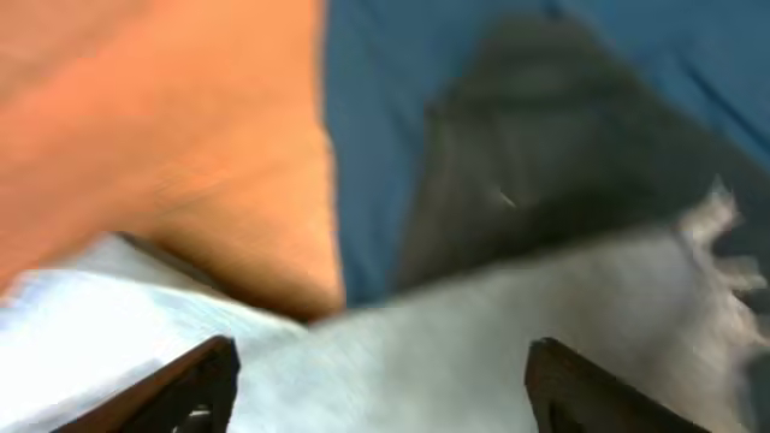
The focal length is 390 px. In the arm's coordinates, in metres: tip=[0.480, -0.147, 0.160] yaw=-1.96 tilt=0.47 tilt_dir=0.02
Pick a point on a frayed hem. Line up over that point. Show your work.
Frayed hem: at (706, 221)
Spot straight below the gripper: (427, 275)
Error right in the picture ~ 0.136 m
Error up in the picture ~ 0.032 m
Picture right, in the arm's axes = (cos(yaw), sin(yaw)) = (cos(-1.96), sin(-1.96)) = (-0.379, -0.925)
Picture up, in the arm's axes = (-sin(yaw), cos(yaw)) = (0.925, -0.379)
Move = error right * picture right + error up * picture up = 0.136 * (-0.379, -0.925) + 0.032 * (0.925, -0.379) = (-0.022, -0.138) m
New position = tip + move = (0.480, -0.147) + (-0.022, -0.138) = (0.458, -0.285) m
Distance to move = sqrt((-0.022)**2 + (-0.138)**2) = 0.140 m
Lined up to begin with (within 0.02 m)? 0.140 >= 0.02, so no
